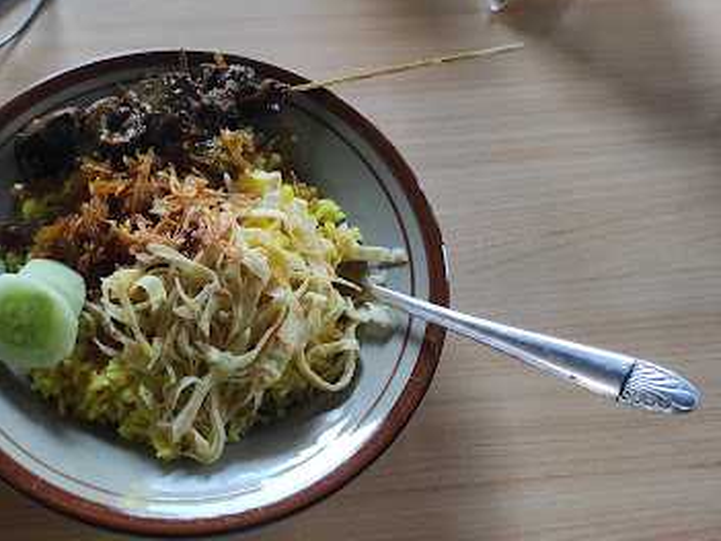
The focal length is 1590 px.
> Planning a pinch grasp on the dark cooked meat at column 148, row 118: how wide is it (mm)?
about 36 mm
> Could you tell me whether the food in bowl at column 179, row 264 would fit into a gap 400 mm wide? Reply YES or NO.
YES
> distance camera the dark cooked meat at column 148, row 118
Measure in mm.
about 710 mm
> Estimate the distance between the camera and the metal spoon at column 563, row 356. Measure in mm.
about 638 mm
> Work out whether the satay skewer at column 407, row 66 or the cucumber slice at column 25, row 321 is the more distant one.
the satay skewer
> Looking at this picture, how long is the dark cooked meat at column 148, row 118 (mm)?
about 125 mm
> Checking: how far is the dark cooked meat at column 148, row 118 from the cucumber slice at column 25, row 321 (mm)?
about 124 mm
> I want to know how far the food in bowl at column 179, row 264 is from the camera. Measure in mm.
about 668 mm
